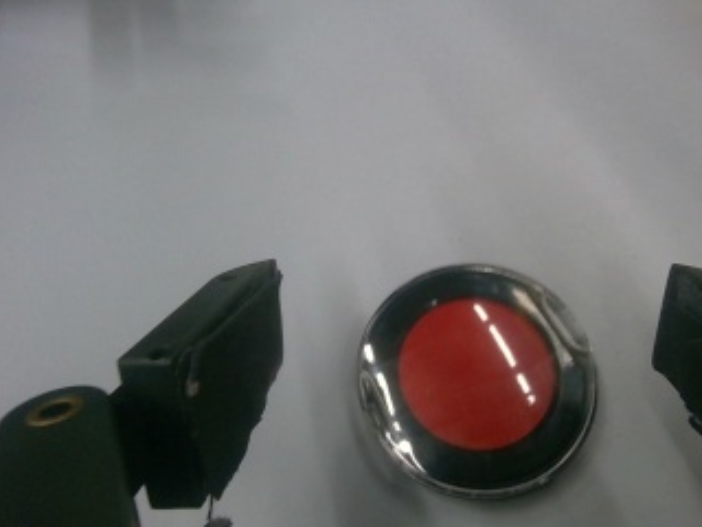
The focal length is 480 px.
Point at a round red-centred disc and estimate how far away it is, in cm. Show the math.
Position in the image: (477, 374)
Opposite edges: (400, 374), (556, 374)
Span in the image = 556 - 400 = 156 px
Real span ~ 4.0 cm
Depth = focal length * real span / span in the image = 480 * 4.0 / 156 = 12.3 cm
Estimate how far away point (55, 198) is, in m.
0.167
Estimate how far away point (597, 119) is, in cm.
18.6
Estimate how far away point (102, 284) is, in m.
0.148
